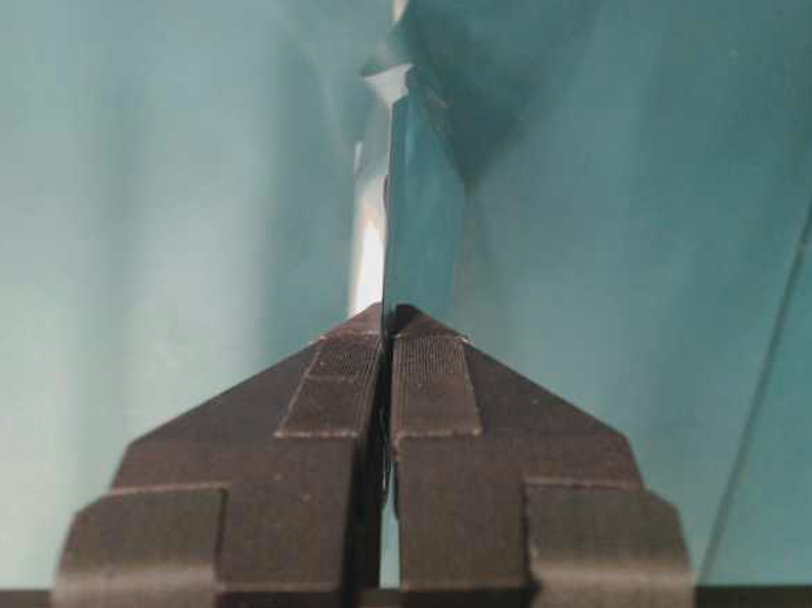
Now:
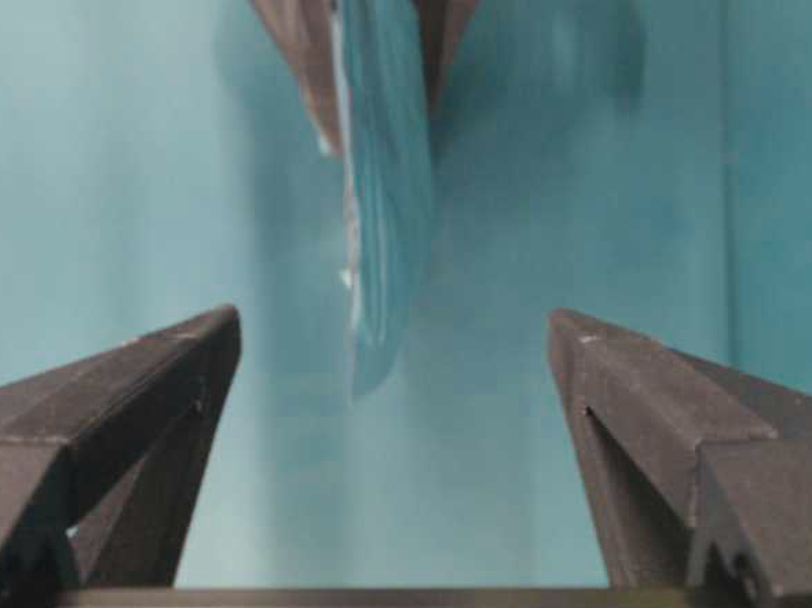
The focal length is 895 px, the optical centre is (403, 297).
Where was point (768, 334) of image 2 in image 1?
[760, 419]
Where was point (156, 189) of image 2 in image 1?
[130, 175]
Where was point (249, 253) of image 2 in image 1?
[230, 258]
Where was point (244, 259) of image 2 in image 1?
[223, 263]
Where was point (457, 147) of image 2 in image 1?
[479, 187]
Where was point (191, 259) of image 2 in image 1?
[166, 254]
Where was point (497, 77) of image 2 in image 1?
[541, 117]
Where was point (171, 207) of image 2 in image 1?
[146, 196]
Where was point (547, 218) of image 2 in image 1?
[561, 274]
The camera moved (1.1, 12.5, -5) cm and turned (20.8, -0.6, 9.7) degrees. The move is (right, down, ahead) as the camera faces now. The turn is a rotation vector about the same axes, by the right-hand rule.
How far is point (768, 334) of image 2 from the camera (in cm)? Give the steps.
Match in image 1: (760, 419)
Lens distortion: small
With the camera's turn undone = (760, 419) rotated by (-20.8, 0.6, -9.7) degrees = (859, 709)
Disparity in y = 709 − 334 = 375 px
Pixels from centre = 709 − 297 = 412 px
Depth = (focal length × move down − pixels from centre × move ahead) ÷ disparity = (895 × 12.5 − 412 × (-5)) ÷ 375 = (11187.5 − (-2060)) ÷ 375 = 13247.5 ÷ 375 = 35.3 cm
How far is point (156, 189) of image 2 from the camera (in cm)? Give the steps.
Match in image 1: (130, 175)
Lens distortion: small
With the camera's turn undone = (130, 175) rotated by (-20.8, 0.6, -9.7) degrees = (144, 551)
Disparity in y = 551 − 189 = 362 px
Pixels from centre = 551 − 297 = 254 px
Depth = (focal length × move down − pixels from centre × move ahead) ÷ disparity = (895 × 12.5 − 254 × (-5)) ÷ 362 = (11187.5 − (-1270)) ÷ 362 = 12457.5 ÷ 362 = 34.4 cm
